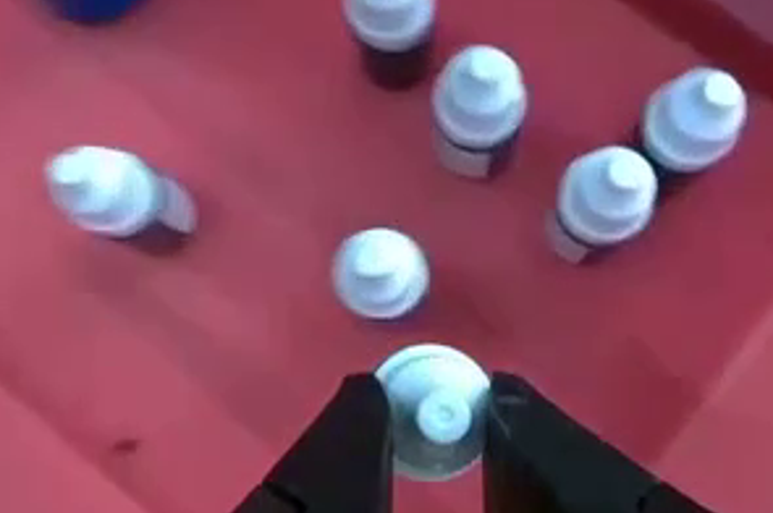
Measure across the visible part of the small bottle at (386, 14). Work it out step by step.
Real span: about 1.8 cm
Edges: (347, 14), (433, 14)
Apparent span = 433 - 347 = 86 px
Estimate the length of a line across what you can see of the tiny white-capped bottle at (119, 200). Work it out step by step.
Real span: about 1.7 cm
Edges: (107, 237), (134, 158)
Apparent span = sqrt((134 - 107)^2 + (237 - 158)^2) = 83 px
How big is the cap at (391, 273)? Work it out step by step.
Real span: about 1.8 cm
Edges: (334, 273), (428, 273)
Apparent span = 428 - 334 = 94 px
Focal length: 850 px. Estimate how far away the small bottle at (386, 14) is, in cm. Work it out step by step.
Depth = focal length * real span / apparent span = 850 * 1.8 / 86 = 17.8 cm
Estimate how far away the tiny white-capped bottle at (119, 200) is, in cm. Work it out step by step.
Depth = focal length * real span / apparent span = 850 * 1.7 / 83 = 17.4 cm
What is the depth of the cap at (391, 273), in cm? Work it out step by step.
Depth = focal length * real span / apparent span = 850 * 1.8 / 94 = 16.3 cm
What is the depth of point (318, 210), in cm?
20.5
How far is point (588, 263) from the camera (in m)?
0.195
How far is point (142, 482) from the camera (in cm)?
20.0
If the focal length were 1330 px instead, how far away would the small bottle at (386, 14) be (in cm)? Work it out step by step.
Depth = focal length * real span / apparent span = 1330 * 1.8 / 86 = 27.8 cm
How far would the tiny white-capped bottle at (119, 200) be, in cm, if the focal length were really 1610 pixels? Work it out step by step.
Depth = focal length * real span / apparent span = 1610 * 1.7 / 83 = 33.0 cm
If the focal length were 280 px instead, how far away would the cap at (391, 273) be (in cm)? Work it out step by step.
Depth = focal length * real span / apparent span = 280 * 1.8 / 94 = 5.4 cm
